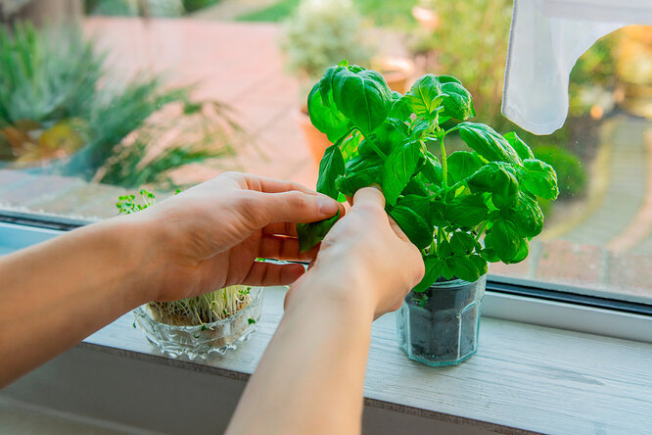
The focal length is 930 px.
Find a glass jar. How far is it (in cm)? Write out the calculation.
Position in the image: (201, 333)
Endpoints: (147, 338), (257, 320)
Apparent size = √((257 − 147)² + (338 − 320)²) = 111 px
True size ≈ 10.6 cm
Distance from the camera = focal length × true size ÷ apparent size = 930 × 10.6 ÷ 111 = 88.8 cm
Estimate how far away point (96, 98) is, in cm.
120.1
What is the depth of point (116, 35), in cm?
124.1
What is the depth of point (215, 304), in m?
0.869
